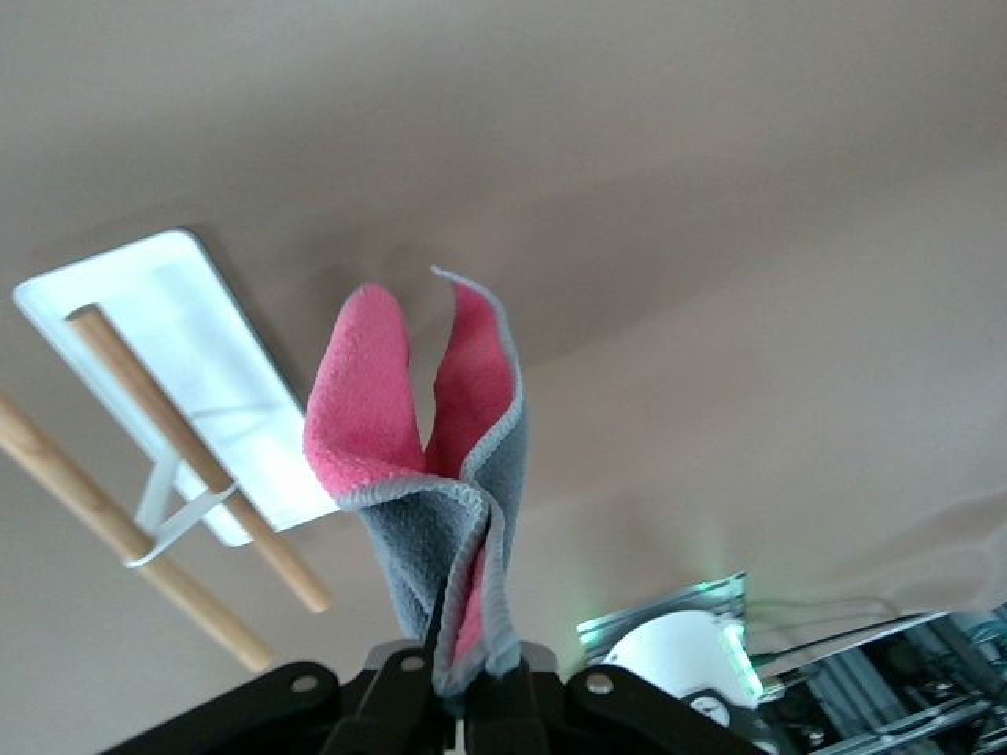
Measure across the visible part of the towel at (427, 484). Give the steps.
Real span ≈ 5.4 cm
Edges: (323, 484), (521, 484)
Apparent span = 521 - 323 = 198 px
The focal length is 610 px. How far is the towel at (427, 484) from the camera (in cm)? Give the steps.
Distance = focal length × real span / apparent span = 610 × 5.4 / 198 = 16.6 cm
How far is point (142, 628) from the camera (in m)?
0.51
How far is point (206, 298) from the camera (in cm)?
37.2
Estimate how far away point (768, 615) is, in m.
0.73
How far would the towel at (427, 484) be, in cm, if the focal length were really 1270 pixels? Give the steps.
Distance = focal length × real span / apparent span = 1270 × 5.4 / 198 = 34.6 cm
